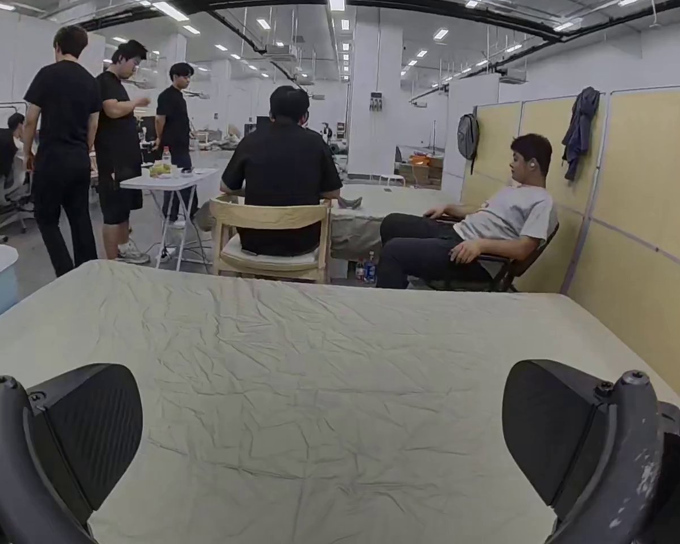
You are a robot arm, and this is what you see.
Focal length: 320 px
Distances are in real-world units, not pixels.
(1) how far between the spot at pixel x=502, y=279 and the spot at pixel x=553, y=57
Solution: about 766.1 cm
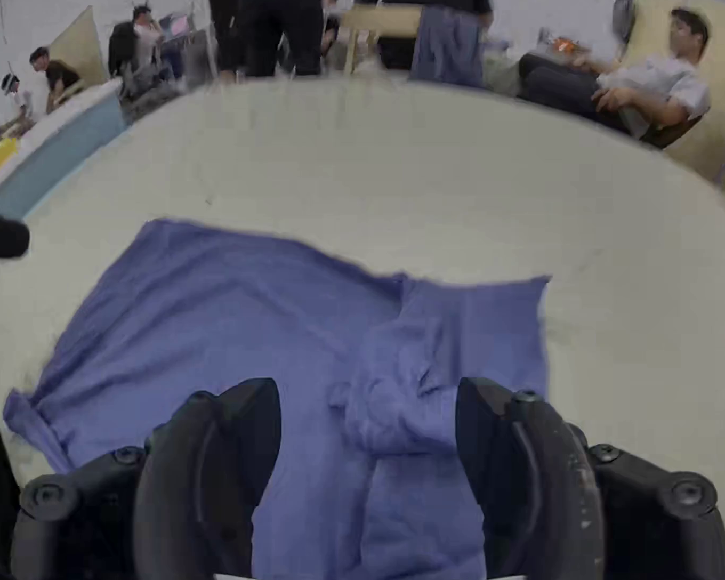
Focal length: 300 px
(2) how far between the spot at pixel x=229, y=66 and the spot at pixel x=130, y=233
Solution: about 166.9 cm
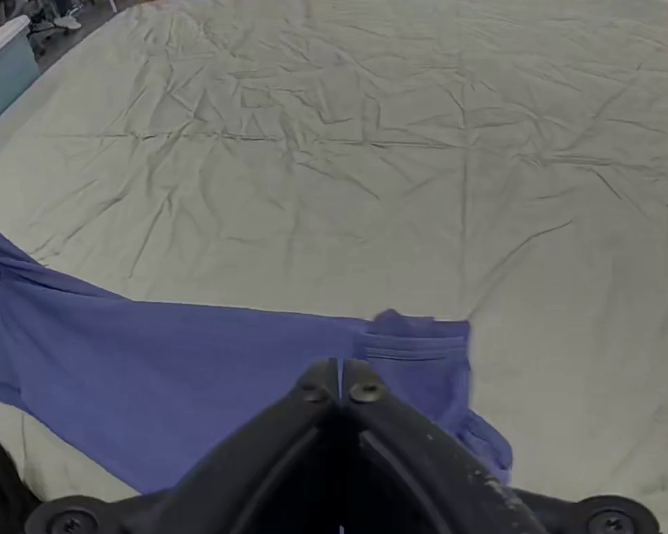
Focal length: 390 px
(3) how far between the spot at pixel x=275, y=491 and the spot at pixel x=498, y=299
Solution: about 27.0 cm
